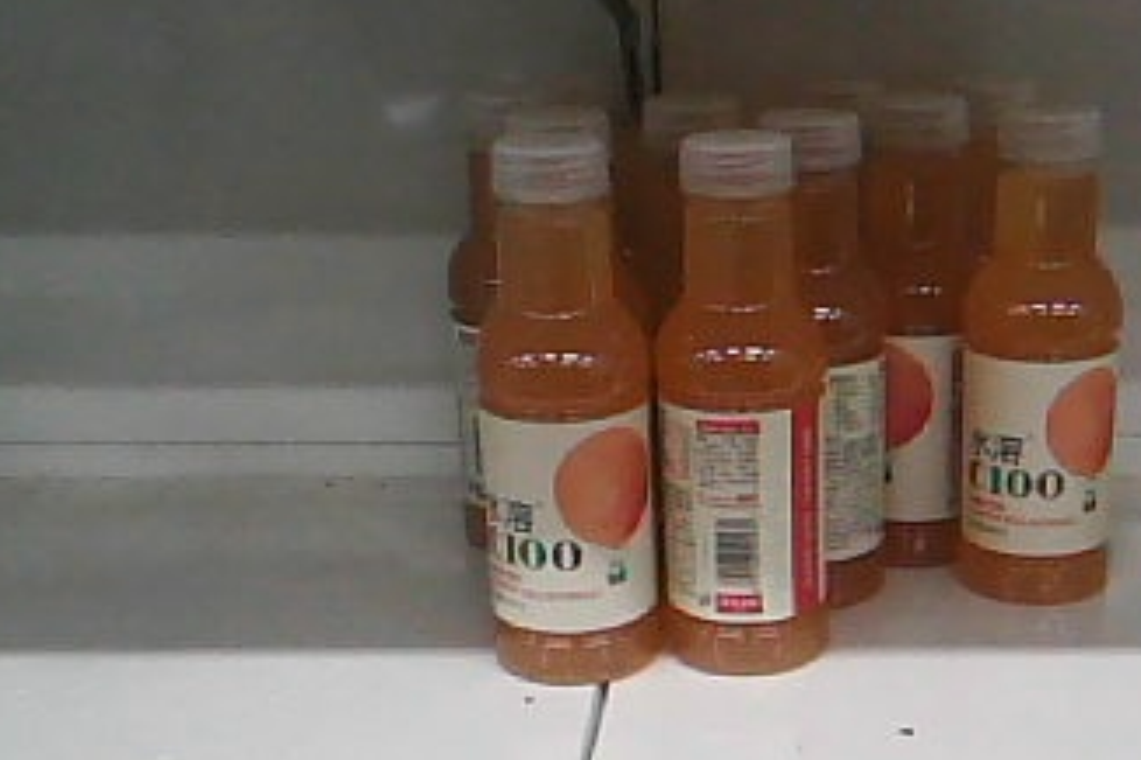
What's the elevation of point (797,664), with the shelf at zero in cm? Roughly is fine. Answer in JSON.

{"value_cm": 0}

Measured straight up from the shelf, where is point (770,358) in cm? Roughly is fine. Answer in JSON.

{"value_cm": 12}

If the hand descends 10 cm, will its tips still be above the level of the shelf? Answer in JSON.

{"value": true}

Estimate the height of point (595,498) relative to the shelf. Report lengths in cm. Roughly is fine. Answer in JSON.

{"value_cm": 7}

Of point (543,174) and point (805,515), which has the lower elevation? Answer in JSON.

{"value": "point (805,515)"}

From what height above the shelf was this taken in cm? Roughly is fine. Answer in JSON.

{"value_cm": 30}

